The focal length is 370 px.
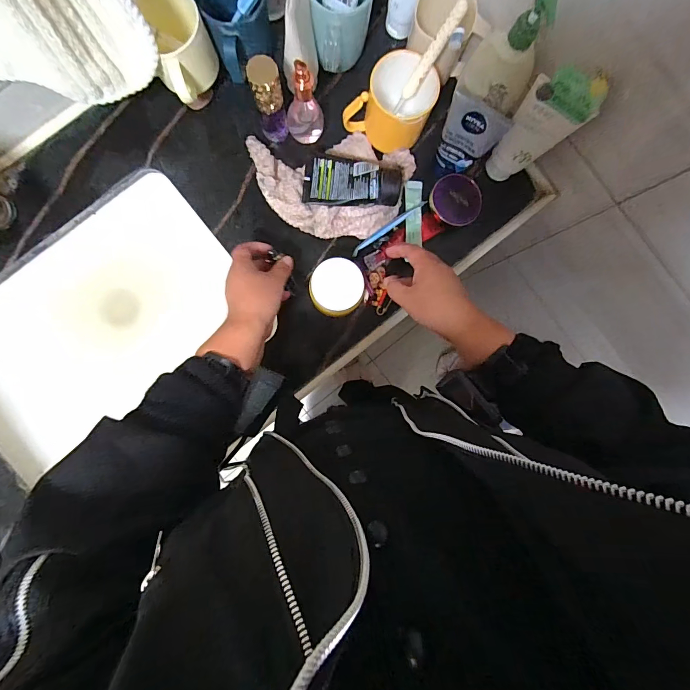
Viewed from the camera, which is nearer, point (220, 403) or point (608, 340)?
point (220, 403)

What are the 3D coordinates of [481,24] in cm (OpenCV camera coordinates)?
(16.7, -39.3, 45.6)

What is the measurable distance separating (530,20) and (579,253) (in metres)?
0.35

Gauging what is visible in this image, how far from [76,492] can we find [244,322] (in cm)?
19.8

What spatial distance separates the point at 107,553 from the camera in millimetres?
231

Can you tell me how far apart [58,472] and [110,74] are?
1.406ft

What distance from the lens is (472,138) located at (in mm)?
462

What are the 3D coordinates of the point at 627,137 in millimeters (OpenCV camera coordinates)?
(317, -233, 417)

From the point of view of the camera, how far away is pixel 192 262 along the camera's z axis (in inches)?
27.09

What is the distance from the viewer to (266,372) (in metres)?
0.37

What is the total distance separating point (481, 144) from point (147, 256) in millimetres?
558

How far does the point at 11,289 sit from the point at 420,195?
0.64 metres

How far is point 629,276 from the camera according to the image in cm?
55.3

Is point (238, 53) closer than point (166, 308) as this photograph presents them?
Yes

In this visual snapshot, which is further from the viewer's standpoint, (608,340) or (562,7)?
(608,340)

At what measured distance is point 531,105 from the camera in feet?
1.40

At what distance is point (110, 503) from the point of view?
10.29 inches

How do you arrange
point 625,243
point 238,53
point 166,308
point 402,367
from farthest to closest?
point 402,367
point 166,308
point 625,243
point 238,53

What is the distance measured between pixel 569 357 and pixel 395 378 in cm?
61.2

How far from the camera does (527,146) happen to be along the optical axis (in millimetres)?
471

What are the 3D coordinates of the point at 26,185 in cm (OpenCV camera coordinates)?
(-44.0, -22.1, 51.3)

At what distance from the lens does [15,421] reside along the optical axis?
58.2cm

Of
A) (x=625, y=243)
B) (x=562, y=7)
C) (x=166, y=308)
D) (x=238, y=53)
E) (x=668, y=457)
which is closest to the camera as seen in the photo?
(x=668, y=457)
